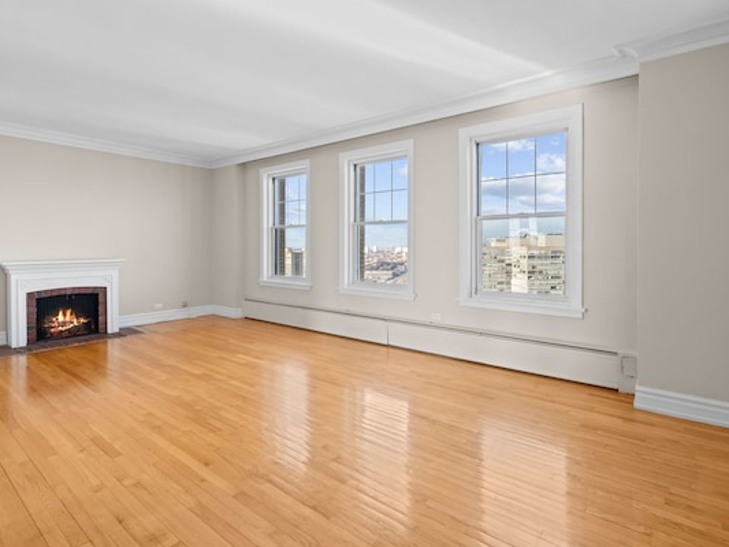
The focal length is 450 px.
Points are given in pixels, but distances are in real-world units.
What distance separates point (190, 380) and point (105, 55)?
9.05 ft

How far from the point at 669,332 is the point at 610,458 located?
1.19 metres

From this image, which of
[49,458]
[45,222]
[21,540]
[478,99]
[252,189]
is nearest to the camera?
[21,540]

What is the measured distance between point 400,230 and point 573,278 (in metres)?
2.17

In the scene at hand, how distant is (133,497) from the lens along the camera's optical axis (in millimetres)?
2255

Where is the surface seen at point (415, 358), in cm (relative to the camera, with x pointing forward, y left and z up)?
(485, -55, -92)

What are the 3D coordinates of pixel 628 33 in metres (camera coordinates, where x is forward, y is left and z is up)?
(3.06, -1.87, 1.69)

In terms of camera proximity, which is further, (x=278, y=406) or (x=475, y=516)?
(x=278, y=406)

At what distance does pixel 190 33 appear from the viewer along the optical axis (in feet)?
10.3

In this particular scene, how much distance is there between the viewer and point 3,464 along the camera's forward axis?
8.63ft

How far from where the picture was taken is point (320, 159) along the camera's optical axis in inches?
246

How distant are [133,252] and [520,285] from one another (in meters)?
5.70

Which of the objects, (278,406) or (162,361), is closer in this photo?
(278,406)

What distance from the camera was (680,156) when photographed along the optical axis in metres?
3.07

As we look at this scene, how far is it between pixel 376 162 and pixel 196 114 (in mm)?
2161

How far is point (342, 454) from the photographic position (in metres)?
2.66

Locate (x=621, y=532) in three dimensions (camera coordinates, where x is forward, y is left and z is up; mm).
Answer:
(1885, -1099, -1104)

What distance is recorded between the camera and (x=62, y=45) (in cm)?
338

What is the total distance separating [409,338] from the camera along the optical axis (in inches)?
206

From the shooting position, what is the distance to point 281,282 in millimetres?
6953

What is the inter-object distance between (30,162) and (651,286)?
7.10 metres

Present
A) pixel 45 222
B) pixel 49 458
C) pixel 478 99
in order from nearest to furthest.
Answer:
pixel 49 458
pixel 478 99
pixel 45 222

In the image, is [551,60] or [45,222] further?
[45,222]
